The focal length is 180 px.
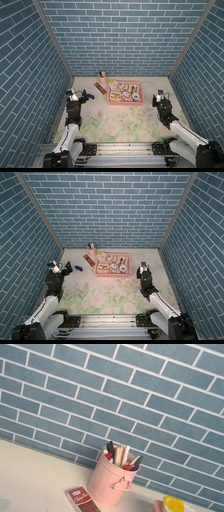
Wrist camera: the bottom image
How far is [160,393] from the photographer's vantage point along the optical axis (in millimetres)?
524

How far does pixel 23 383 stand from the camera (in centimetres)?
46.3

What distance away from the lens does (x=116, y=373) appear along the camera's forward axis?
49.0 centimetres

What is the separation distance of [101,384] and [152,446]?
23.6 centimetres

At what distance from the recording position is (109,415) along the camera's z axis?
535 mm

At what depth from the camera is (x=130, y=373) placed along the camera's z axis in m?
0.49

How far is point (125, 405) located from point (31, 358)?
28.7cm

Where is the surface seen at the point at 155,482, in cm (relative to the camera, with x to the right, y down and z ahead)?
(13.1, 16.5, 64.1)

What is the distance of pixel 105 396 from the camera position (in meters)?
0.51

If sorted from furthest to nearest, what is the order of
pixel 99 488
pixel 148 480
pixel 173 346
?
pixel 148 480 > pixel 173 346 > pixel 99 488

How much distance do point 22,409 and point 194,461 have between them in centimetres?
53.6

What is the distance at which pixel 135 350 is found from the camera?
18.59 inches

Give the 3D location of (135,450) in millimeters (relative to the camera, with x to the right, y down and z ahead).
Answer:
(65, 65, 588)

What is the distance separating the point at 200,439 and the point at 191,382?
163 mm

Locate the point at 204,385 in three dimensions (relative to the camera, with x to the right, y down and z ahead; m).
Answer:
(0.221, -0.101, 0.528)

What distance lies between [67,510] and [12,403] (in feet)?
1.06

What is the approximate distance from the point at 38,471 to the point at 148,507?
311 millimetres

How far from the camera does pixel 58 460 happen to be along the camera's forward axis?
0.52 meters

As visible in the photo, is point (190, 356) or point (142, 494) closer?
point (190, 356)

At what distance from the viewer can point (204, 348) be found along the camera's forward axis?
1.608ft

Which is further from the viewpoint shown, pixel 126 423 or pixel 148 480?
pixel 148 480

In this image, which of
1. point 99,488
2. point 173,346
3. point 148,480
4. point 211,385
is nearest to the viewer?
point 99,488
